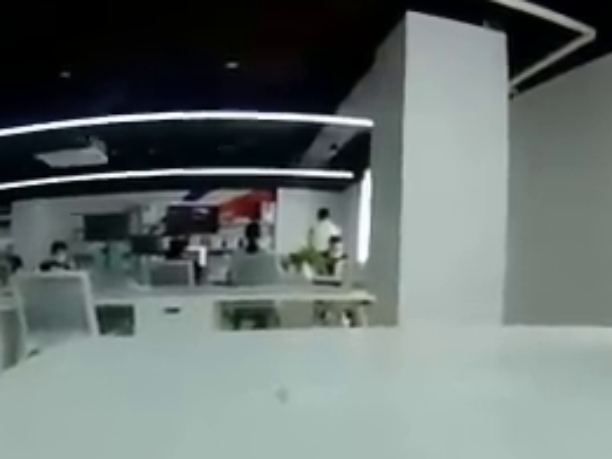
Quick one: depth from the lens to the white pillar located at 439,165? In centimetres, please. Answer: 290
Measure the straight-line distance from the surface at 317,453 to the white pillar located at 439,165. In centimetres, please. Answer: 272
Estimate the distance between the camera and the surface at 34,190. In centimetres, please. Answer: 554
